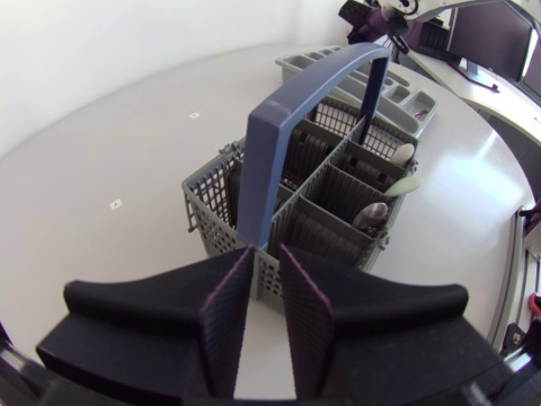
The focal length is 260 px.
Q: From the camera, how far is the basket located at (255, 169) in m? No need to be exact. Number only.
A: 0.12
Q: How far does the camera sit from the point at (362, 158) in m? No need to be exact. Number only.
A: 0.26
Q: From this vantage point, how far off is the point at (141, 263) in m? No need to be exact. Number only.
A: 0.27
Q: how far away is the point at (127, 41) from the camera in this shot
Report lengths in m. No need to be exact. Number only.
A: 0.47
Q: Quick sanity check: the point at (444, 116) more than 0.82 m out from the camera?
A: Nope.
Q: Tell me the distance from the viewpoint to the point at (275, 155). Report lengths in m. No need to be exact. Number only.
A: 0.11
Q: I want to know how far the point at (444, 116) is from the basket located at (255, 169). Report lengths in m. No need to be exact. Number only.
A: 0.70
